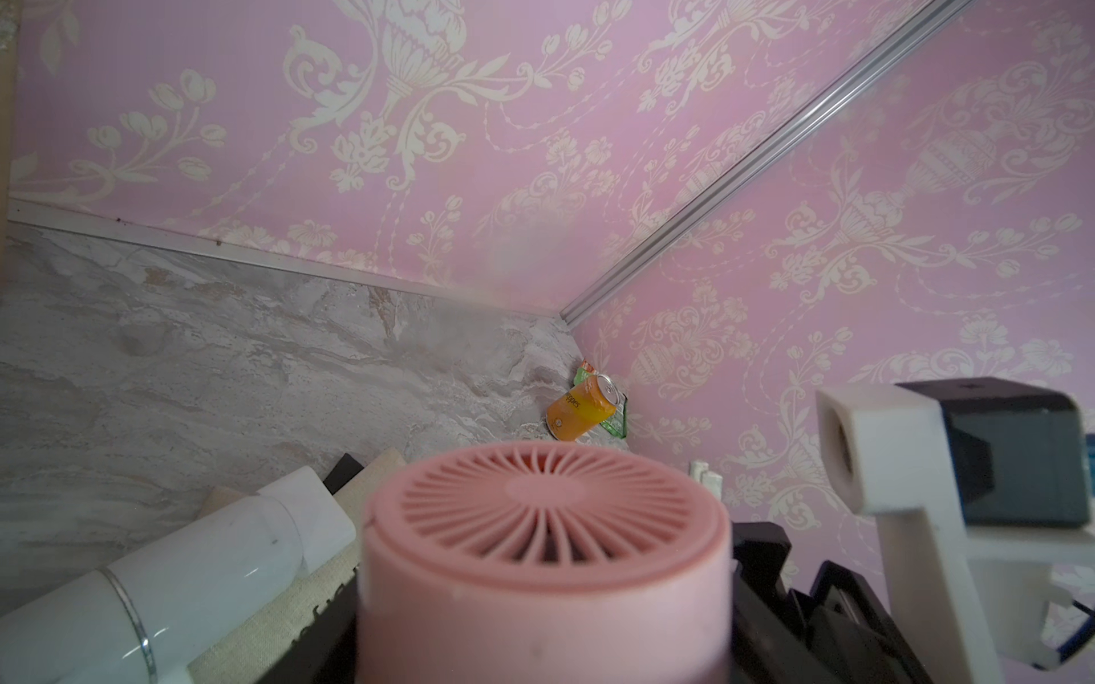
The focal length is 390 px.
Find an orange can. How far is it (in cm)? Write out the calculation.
Location: (583, 407)
Endpoints: (549, 429), (614, 386)
Size in pixels = sqrt((614 - 549)^2 + (429 - 386)^2) = 78 px
Actual size: about 12.2 cm
Distance = focal length * actual size / size in pixels = 390 * 12.2 / 78 = 61.0 cm
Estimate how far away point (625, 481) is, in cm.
8.5
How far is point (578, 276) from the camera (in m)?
0.837
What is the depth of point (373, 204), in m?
0.462
